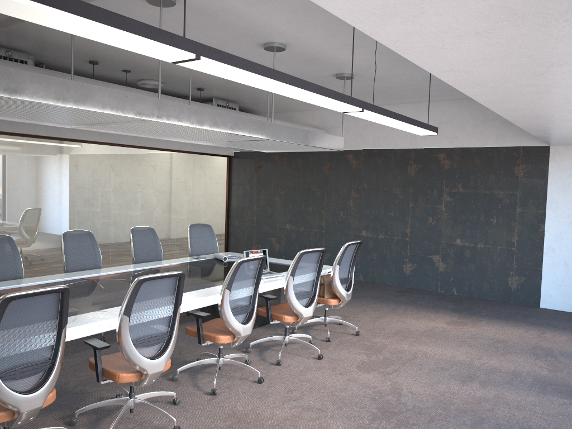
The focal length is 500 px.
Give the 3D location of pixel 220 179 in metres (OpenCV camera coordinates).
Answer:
(-1.50, -0.80, 11.30)

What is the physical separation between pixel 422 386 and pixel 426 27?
3.31m

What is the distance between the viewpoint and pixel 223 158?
11323 mm

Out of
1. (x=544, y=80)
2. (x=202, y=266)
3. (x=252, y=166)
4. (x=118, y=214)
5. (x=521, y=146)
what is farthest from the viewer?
(x=252, y=166)

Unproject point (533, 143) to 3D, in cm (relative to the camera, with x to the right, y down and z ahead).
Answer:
(391, -112, 781)

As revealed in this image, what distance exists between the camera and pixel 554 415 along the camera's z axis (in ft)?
13.1

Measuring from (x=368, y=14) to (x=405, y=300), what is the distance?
21.0 ft

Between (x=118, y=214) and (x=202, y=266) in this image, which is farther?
(x=118, y=214)

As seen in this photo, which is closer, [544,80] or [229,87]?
[544,80]

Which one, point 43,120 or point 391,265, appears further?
point 391,265

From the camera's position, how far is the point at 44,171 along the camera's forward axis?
7.95m

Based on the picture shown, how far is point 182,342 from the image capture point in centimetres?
551

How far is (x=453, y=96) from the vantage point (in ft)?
27.0

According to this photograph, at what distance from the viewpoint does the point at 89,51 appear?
6116 mm

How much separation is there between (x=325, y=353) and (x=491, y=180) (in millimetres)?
4623

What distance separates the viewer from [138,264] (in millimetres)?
6103

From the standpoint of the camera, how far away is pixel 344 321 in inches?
237

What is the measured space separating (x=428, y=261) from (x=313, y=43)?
16.1 ft

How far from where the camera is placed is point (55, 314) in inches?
117

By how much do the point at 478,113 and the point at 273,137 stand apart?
14.3 ft

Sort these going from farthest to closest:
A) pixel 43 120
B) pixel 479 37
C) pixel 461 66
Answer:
pixel 43 120
pixel 461 66
pixel 479 37

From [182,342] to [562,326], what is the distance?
199 inches

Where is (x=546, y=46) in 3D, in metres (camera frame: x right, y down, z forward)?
(1.35, -0.87, 2.57)
